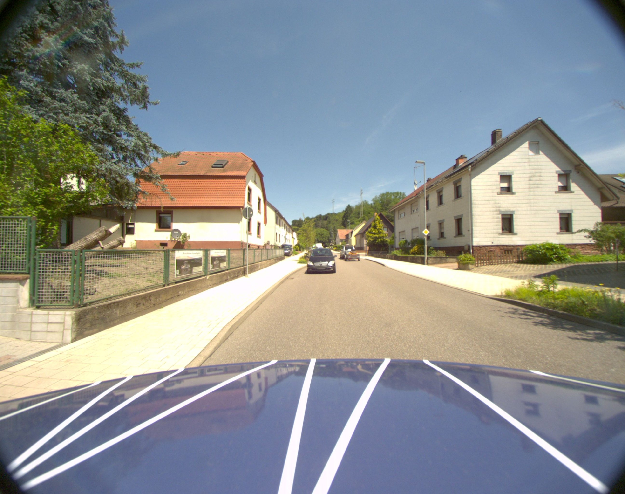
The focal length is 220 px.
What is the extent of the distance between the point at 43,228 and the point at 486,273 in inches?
644

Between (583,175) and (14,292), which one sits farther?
(583,175)

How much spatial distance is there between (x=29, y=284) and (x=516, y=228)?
23743mm

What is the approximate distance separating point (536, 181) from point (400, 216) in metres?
15.1

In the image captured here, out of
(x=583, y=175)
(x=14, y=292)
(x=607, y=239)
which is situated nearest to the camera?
(x=14, y=292)

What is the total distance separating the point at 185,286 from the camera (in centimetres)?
624

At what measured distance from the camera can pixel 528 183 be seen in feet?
53.9

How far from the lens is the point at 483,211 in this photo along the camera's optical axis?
1642 centimetres

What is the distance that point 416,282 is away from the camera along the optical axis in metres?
10.0

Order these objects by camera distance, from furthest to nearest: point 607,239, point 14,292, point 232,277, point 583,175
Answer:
point 583,175, point 607,239, point 232,277, point 14,292

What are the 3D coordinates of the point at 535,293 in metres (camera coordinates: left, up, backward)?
(-7.09, -1.42, -7.01)

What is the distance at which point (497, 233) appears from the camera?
16352 millimetres

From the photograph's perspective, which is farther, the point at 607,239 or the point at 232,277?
the point at 607,239

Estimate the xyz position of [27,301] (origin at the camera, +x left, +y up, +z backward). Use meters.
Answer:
(4.19, -0.77, -3.21)

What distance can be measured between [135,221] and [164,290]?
704 inches

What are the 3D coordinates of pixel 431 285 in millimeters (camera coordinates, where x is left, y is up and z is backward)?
(-4869, -1515, -9108)

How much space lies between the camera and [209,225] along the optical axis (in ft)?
61.1

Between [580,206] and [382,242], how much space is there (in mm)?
20859

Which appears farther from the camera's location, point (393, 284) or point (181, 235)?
point (181, 235)

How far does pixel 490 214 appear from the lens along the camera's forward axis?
16401mm

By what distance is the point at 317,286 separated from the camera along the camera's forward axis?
30.9 ft

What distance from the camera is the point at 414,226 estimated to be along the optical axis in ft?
85.8

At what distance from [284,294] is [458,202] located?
17324 millimetres
